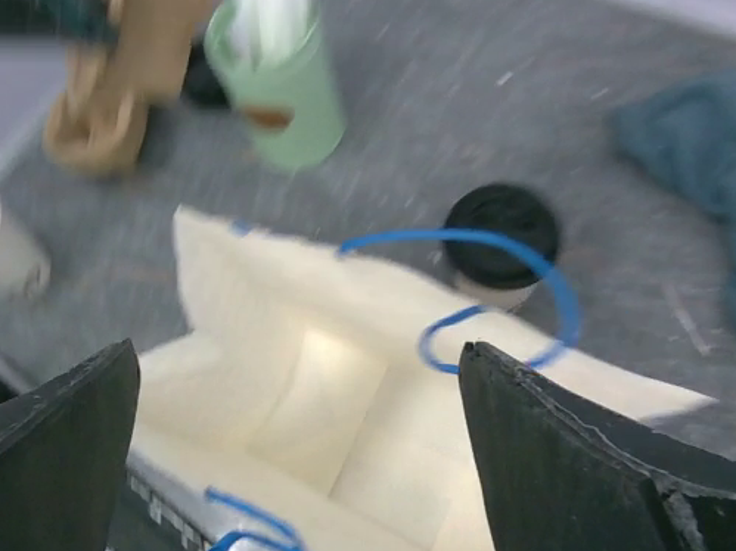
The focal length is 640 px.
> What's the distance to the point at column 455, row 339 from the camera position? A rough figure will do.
30 cm
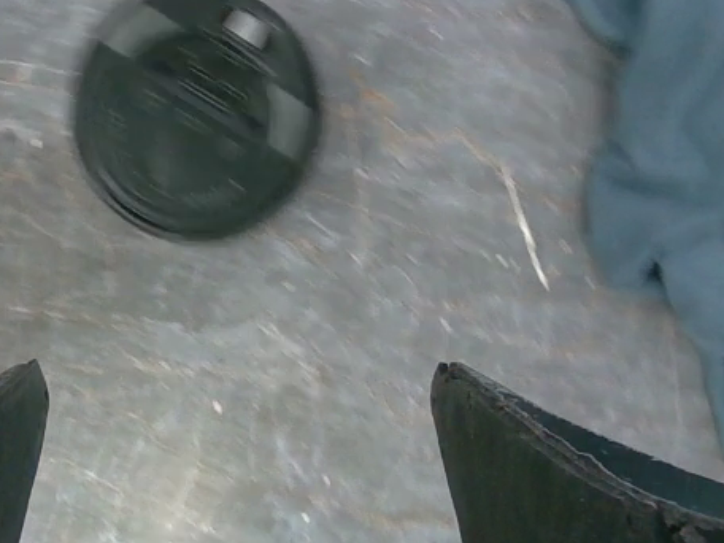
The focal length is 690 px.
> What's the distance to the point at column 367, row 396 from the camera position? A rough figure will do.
37 cm
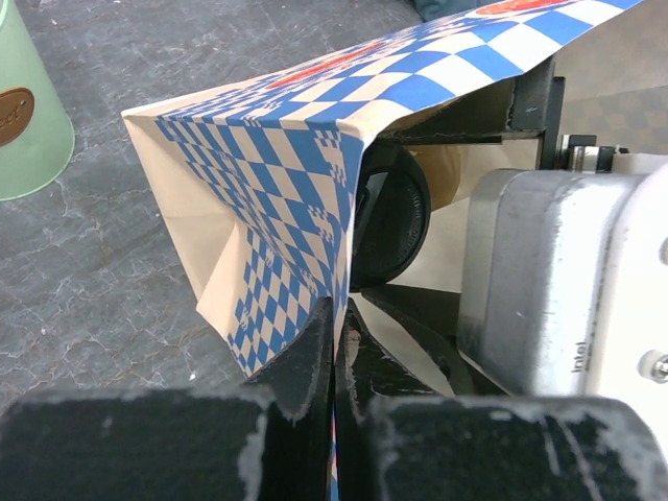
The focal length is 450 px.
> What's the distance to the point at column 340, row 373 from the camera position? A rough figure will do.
9 cm
